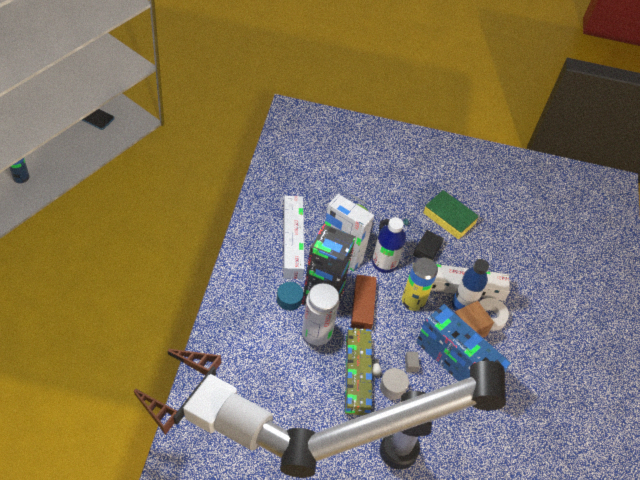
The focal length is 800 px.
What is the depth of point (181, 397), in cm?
156.6
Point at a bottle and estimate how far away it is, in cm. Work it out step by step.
Pixel: (389, 246)
Edge pixels: (377, 242), (402, 249)
Size in pixels = sqrt((402 - 377)^2 + (249 - 242)^2) = 26 px
True size: about 5.6 cm
Distance = focal length * true size / size in pixels = 800 * 5.6 / 26 = 172.3 cm
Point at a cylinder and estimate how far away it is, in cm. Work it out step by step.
Pixel: (289, 296)
Edge pixels: (290, 282), (290, 310)
Size in pixels = 310 - 282 = 28 px
True size: about 6.0 cm
Distance = focal length * true size / size in pixels = 800 * 6.0 / 28 = 171.4 cm
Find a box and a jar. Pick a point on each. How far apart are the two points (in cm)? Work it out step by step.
Box: at (329, 260), depth: about 155.5 cm
Jar: at (320, 314), depth: about 155.9 cm
Difference in the image plane: about 10.6 cm
Depth difference = 155.9 - 155.5 = 0.4 cm
Straight-line distance = sqrt(difference in the image plane^2 + depth difference^2) = sqrt(10.6^2 + 0.4^2) = 10.6 cm
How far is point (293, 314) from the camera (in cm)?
170.1
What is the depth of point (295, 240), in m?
1.764
